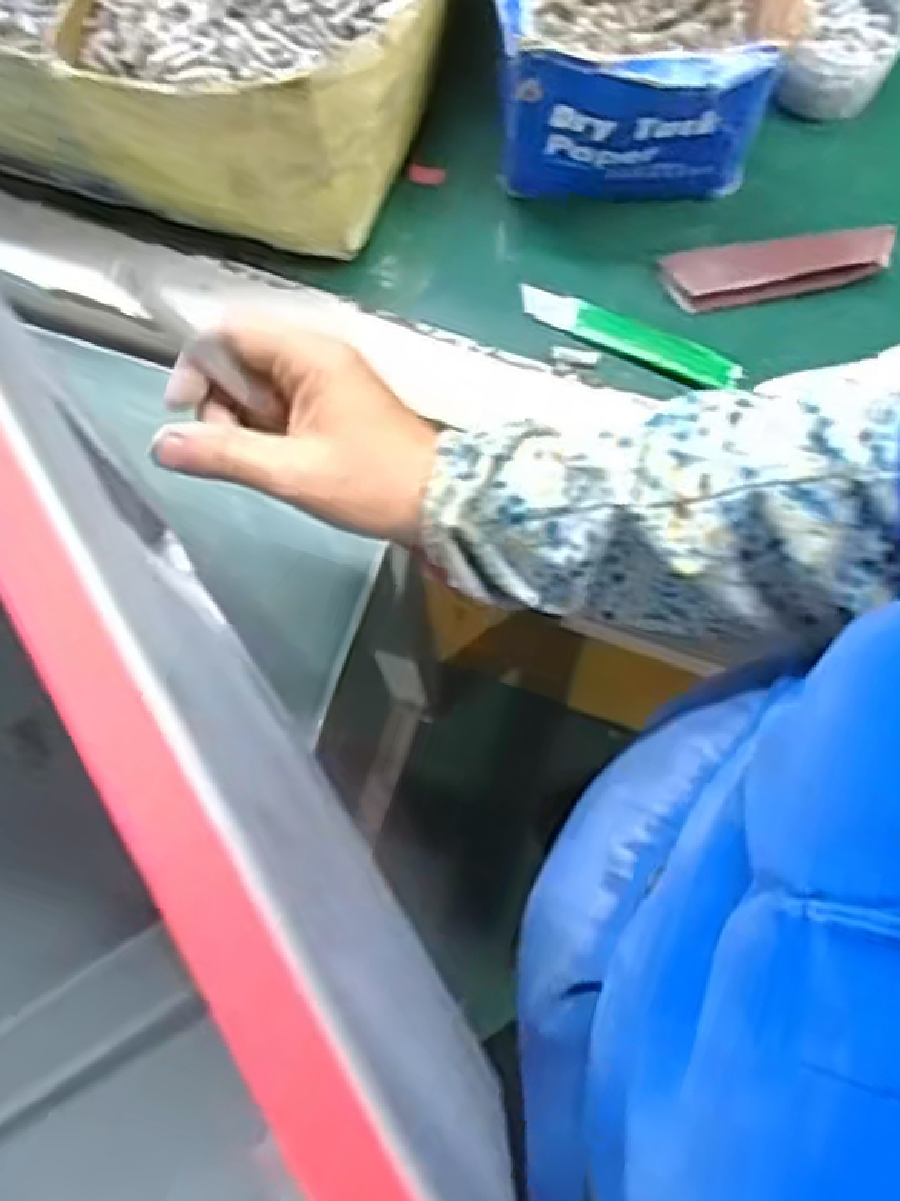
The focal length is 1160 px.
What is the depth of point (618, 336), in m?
0.59
